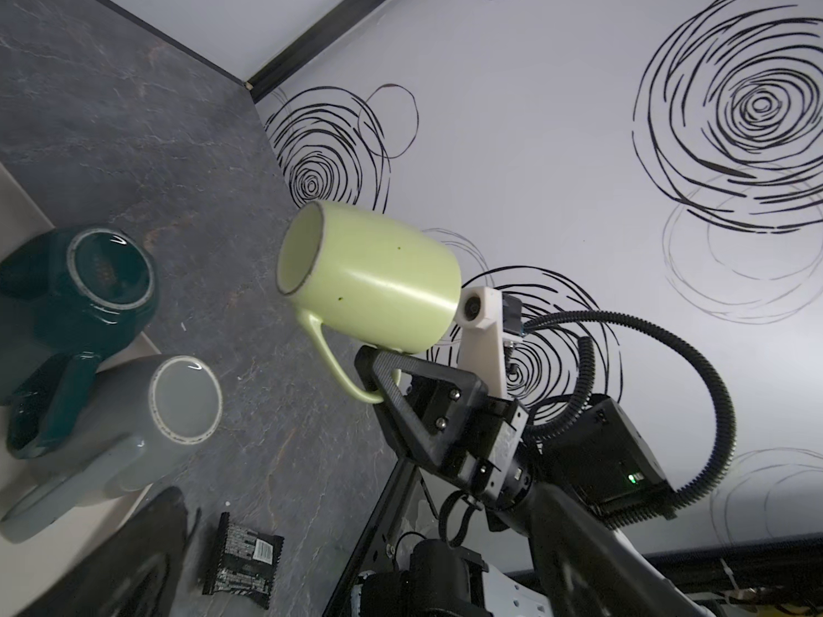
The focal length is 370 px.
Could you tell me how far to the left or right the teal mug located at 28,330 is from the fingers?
Left by 171 mm.
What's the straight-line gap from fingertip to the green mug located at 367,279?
Approximately 133 mm.
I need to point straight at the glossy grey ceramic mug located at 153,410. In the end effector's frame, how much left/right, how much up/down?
Left by 116 mm; down by 63 mm.
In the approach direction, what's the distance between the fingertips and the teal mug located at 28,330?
Approximately 105 mm.
